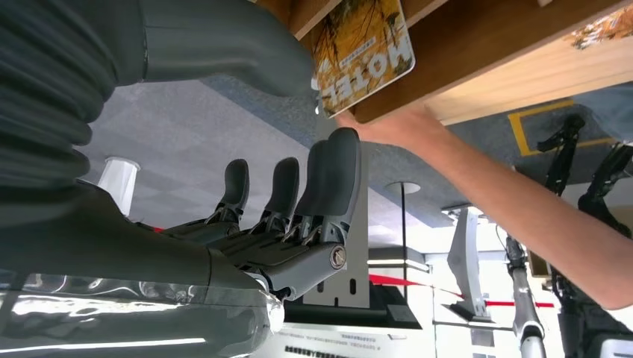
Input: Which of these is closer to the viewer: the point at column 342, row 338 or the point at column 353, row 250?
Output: The nearer one is the point at column 353, row 250.
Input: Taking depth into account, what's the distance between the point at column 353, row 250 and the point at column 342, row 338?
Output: 3.78 m or so.
